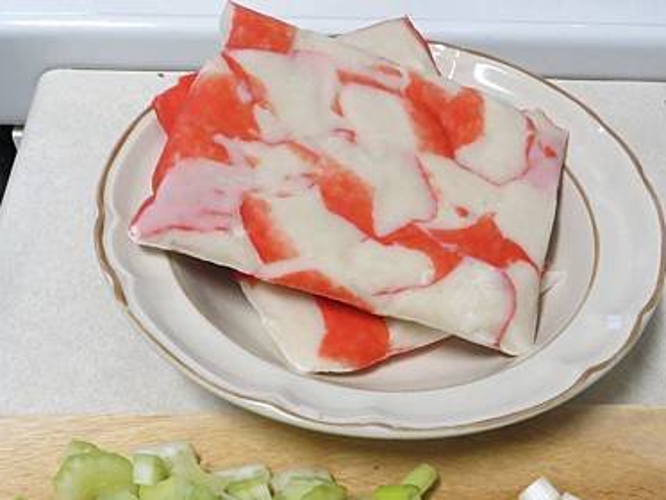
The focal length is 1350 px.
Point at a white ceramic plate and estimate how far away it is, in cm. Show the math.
Pixel: (443, 372)
Endpoints: (133, 318), (663, 265)
Size in pixels = sqrt((663 - 133)**2 + (318 - 265)**2) = 533 px
Real size ~ 22.7 cm
Depth = focal length * real size / size in pixels = 1350 * 22.7 / 533 = 57.5 cm
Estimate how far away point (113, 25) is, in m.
0.750
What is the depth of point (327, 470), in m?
0.582
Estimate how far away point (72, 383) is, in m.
0.622
